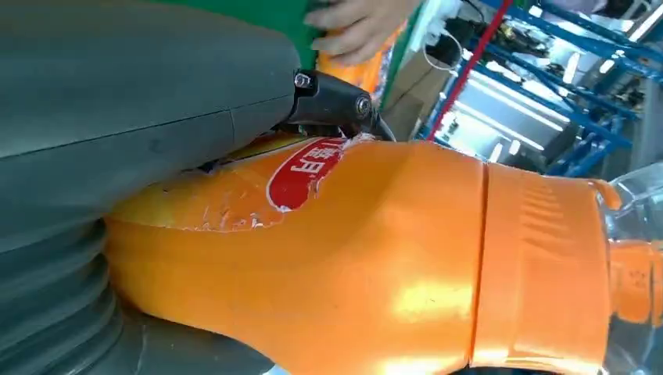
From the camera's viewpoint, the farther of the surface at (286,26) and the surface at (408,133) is the surface at (408,133).
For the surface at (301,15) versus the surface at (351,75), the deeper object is the surface at (351,75).
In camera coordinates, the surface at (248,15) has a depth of 31.0 cm.
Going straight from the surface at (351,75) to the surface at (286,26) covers 11.0 cm.
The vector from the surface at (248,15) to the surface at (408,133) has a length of 71.7 cm.
